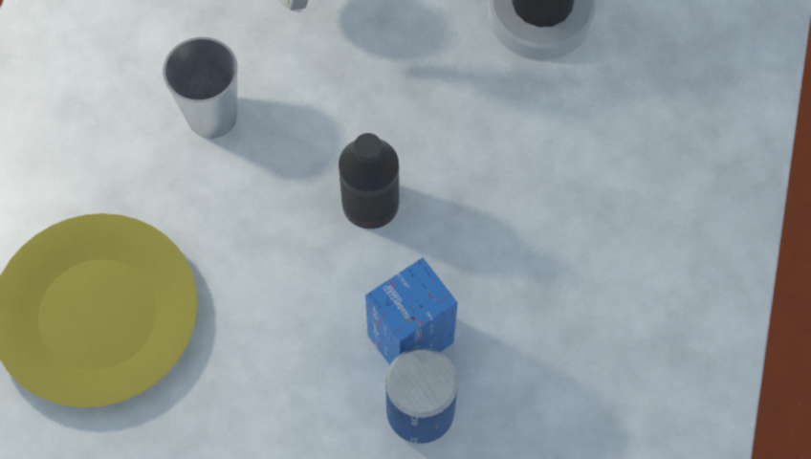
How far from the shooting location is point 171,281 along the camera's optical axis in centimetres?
161.6

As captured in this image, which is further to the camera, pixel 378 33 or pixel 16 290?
pixel 378 33

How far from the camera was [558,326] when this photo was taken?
1.610 meters

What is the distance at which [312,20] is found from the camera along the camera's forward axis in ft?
5.796

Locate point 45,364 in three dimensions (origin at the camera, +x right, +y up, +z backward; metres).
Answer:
(-0.394, -0.148, -1.581)

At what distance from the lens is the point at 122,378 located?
1.572 metres

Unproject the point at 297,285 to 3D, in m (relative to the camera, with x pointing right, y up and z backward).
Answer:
(-0.121, -0.063, -1.628)

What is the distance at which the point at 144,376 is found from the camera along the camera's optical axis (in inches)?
61.70

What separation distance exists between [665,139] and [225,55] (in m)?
0.522

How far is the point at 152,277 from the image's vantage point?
1.624 metres

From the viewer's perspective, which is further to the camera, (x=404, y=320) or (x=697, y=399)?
(x=697, y=399)

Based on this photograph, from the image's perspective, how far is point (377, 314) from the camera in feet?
4.886

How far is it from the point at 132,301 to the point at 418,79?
430 millimetres

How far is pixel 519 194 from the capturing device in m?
1.674

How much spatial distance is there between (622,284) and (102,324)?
0.583 m

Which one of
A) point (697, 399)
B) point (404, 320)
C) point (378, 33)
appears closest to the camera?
point (404, 320)

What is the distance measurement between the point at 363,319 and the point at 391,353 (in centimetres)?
8.4
